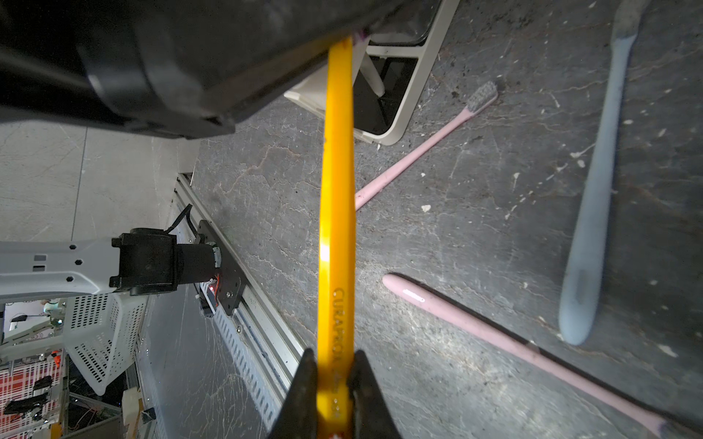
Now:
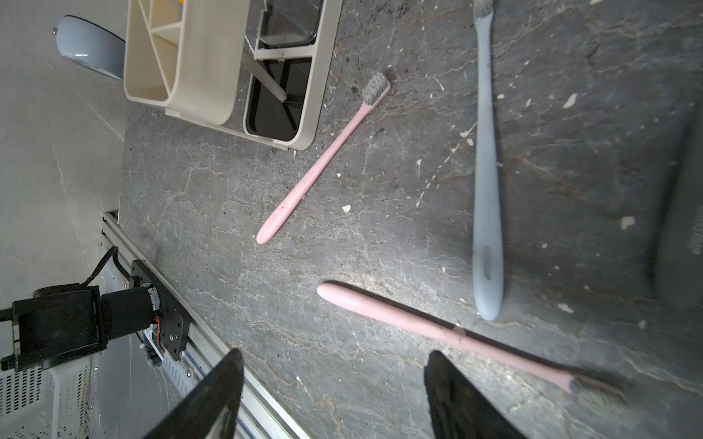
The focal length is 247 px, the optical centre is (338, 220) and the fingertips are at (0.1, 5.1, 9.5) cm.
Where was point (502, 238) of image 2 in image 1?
[603, 266]
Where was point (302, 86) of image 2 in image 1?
[395, 85]
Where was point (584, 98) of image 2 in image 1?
out of view
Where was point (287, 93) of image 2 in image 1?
[385, 90]
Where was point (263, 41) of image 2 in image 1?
[370, 37]
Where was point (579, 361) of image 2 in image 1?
[673, 408]
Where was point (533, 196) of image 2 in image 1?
[649, 230]
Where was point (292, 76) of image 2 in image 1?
[388, 74]
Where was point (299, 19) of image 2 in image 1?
[413, 21]
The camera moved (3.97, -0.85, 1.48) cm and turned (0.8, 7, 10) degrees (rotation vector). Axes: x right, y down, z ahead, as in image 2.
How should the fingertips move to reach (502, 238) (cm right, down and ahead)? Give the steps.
In image 1: (603, 266)
Lens distortion: small
Without the rotation = (603, 266) rotated by (-0.8, -7, -10) degrees = (549, 225)
Disparity in x = 549 - 502 = 47 px
Pixels from centre = 549 - 338 = 211 px
Depth = (focal length · move right - pixels from centre · move ahead) / disparity = (247 · 3.97 - 211 · 1.48) / 47 = (980.59 - 312.28) / 47 = 668.31 / 47 = 14.2 cm
Right of the camera = (x - centre x) · depth / focal length = (502 - 338) · 14.2 / 247 = 9.4 cm
Down from the camera = (y - centre y) · depth / focal length = (238 - 220) · 14.2 / 247 = 1.0 cm
From the fingertips = (right, down, depth) - fingertips = (9.4, 1.0, 14.2) - (0.1, 5.1, 9.5) = (9.3, -4.1, 4.7) cm
If I closed now, would that point be between the fingertips? no
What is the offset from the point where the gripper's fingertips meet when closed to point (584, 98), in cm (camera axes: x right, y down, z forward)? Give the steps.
In image 1: out of view, so can't triangulate
Depth ≈ 12.5 cm
Right of the camera ≈ 12.5 cm
Down from the camera ≈ -5.7 cm
From the fingertips = (right, down, depth) - fingertips = (12.5, -5.7, 12.5) - (0.1, 5.1, 9.5) = (12.4, -10.8, 3.0) cm
If I closed now, would that point be between the fingertips? no
